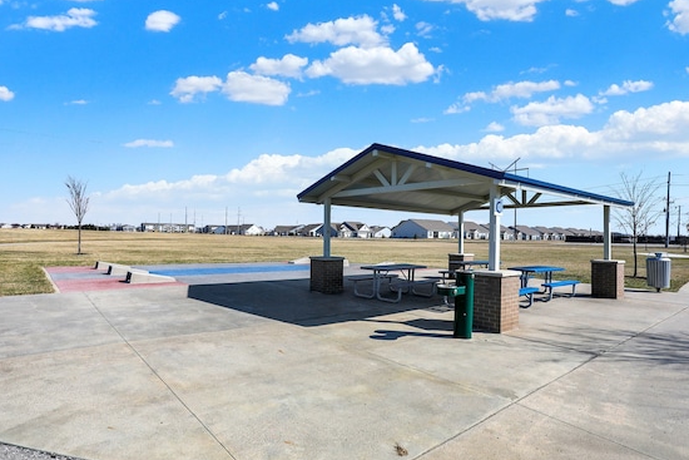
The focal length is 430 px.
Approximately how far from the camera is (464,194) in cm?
1326

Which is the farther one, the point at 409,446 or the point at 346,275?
the point at 346,275

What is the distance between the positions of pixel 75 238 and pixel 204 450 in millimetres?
66370

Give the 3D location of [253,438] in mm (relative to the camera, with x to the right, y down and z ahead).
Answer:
(-782, 1786, 3629)

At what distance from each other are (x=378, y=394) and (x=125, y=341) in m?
4.31

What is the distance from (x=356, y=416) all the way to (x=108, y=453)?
2137 mm

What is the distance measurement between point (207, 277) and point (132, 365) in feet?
33.6

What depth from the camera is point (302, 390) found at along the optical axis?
4730 millimetres

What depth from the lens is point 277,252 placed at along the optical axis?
36394 millimetres

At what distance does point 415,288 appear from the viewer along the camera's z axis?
13.0 meters

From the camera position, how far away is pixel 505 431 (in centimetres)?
387

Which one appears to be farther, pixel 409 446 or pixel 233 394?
pixel 233 394

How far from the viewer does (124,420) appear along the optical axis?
3.89 meters

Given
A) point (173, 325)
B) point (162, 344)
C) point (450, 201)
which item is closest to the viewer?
point (162, 344)

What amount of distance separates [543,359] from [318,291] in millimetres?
7050

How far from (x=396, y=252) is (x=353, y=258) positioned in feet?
35.0

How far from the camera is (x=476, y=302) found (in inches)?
321

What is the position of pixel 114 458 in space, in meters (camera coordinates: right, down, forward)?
(-1.79, 1.78, 3.26)

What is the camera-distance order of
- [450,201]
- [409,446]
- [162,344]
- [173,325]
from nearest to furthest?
[409,446] → [162,344] → [173,325] → [450,201]

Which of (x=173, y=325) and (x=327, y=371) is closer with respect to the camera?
(x=327, y=371)

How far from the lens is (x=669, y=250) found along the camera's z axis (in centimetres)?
5294

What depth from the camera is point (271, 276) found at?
16306 millimetres

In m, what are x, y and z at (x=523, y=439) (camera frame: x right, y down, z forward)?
(1.53, 1.80, 3.73)
